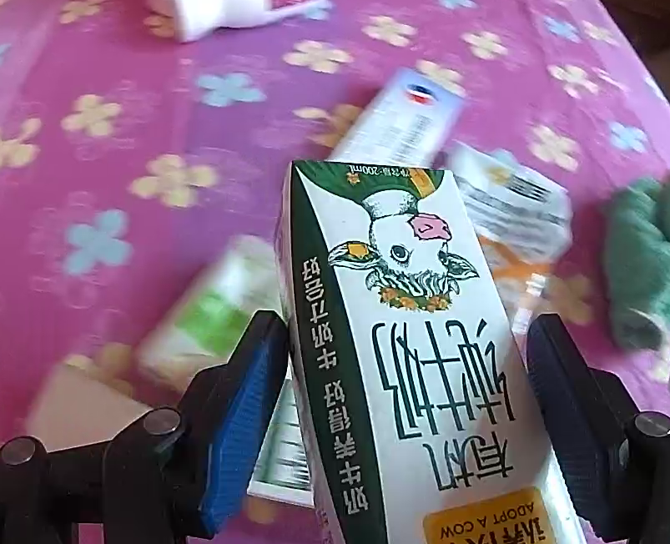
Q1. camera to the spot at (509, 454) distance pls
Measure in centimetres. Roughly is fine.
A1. About 10 cm from the camera.

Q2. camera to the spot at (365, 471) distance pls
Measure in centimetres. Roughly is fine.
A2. About 9 cm from the camera.

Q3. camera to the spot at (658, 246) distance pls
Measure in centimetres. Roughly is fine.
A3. About 24 cm from the camera.

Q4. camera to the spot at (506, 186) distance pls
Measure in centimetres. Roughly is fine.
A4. About 29 cm from the camera.

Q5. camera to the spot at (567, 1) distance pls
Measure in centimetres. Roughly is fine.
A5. About 47 cm from the camera.

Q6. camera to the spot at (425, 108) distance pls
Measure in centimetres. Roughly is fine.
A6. About 30 cm from the camera.

